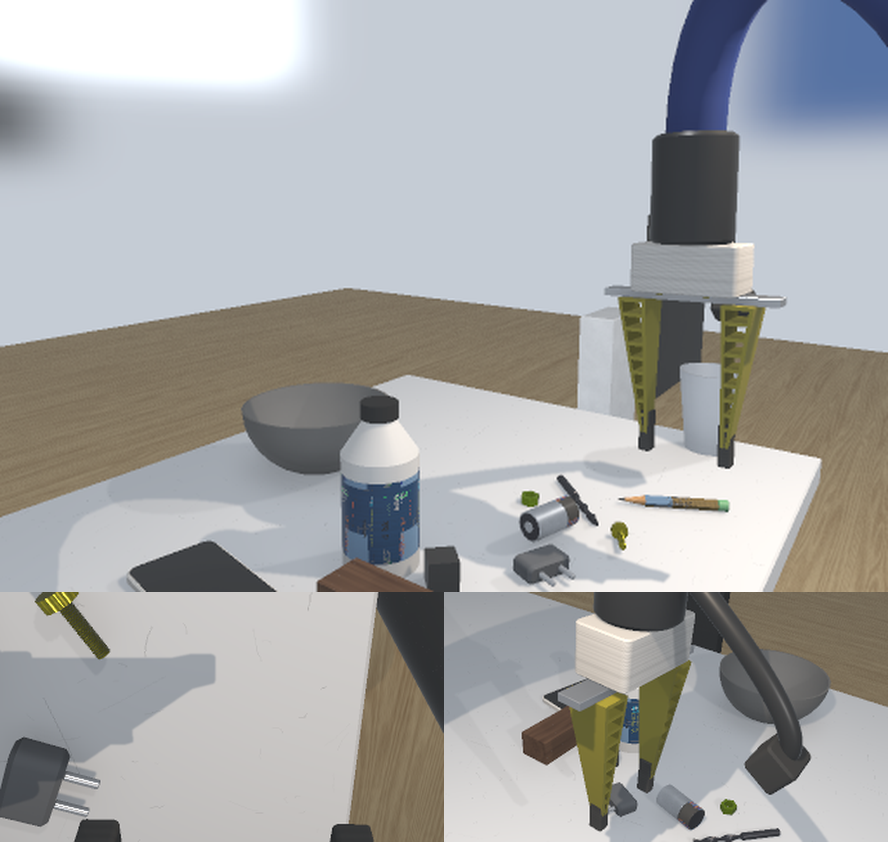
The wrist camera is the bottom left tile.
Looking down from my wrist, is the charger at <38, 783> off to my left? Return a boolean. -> True
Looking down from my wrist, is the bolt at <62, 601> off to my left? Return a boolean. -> True
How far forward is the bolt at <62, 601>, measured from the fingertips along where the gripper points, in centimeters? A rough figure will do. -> The forward distance from the fingertips along the tool axis to the bolt at <62, 601> is 8 centimeters.
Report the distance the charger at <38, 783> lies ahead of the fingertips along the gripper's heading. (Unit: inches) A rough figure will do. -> Counting only the direction the gripper points, the charger at <38, 783> is ahead of the jaw tips by 3 inches.
